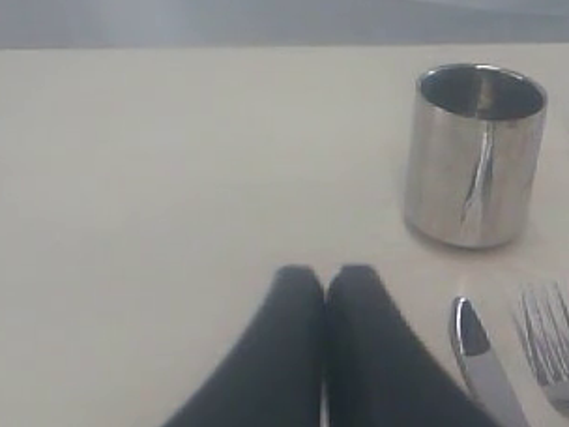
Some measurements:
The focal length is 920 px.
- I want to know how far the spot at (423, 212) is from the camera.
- 48.8 cm
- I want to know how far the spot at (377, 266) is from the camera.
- 46.8 cm
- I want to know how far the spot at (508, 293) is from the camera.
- 46.3 cm
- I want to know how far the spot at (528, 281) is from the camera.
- 47.0 cm
